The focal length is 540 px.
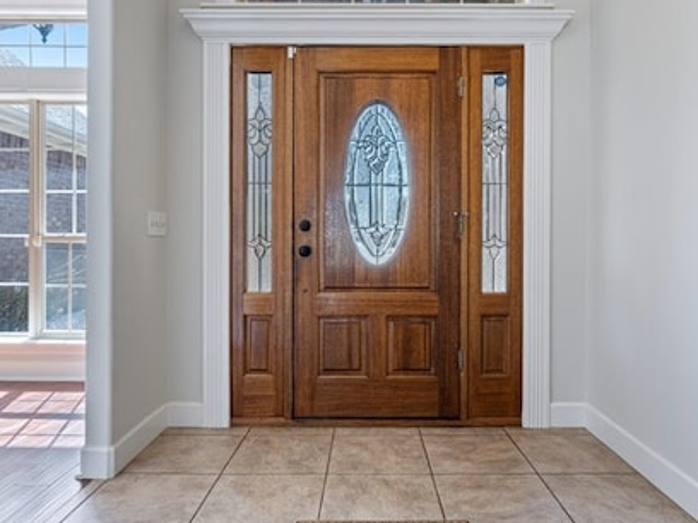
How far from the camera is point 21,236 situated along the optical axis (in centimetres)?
409

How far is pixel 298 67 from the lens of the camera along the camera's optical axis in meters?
3.01

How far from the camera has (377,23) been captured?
9.60 ft

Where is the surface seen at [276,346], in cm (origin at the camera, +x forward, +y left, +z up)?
(308, 41, -48)

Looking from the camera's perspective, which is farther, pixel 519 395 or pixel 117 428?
pixel 519 395

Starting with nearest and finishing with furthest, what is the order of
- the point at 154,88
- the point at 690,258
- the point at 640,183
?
the point at 690,258 → the point at 640,183 → the point at 154,88

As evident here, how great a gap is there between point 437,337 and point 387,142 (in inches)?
45.1

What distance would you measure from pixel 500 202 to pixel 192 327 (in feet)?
6.15

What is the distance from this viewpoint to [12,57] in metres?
3.97

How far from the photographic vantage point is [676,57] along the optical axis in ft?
6.93

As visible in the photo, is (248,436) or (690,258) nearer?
(690,258)

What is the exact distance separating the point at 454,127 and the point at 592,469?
6.13 ft

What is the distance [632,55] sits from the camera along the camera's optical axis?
2.48m

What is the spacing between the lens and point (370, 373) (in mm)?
3076

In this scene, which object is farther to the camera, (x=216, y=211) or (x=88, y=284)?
(x=216, y=211)

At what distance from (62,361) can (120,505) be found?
86.4 inches

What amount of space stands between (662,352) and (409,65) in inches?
76.3

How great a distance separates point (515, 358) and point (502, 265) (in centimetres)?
53

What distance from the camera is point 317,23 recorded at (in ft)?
9.65

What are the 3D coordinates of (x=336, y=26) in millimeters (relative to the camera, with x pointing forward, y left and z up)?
(2941, 68, 1298)

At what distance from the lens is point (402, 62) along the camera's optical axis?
299 centimetres

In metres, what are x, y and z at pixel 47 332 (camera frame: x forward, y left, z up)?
(4.10, 2.23, -0.52)

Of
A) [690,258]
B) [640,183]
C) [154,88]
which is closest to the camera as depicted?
[690,258]
